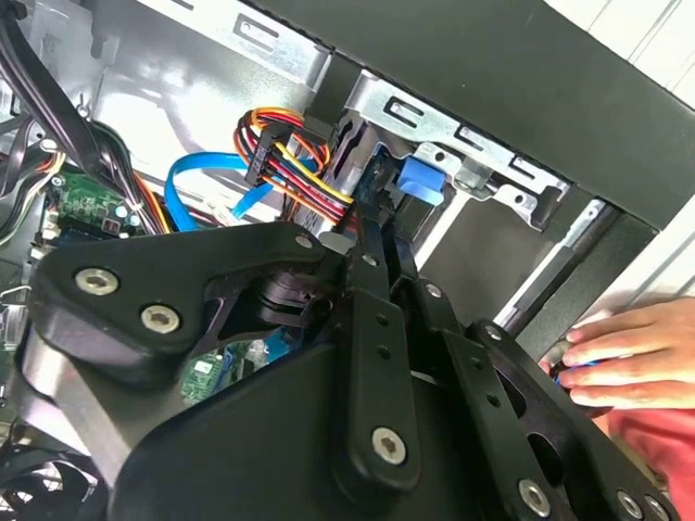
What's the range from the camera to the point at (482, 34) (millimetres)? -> 117
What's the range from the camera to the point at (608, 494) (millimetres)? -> 76
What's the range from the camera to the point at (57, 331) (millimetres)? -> 64
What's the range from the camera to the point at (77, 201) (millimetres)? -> 290
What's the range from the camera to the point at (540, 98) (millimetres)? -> 127
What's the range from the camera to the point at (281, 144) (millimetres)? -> 155
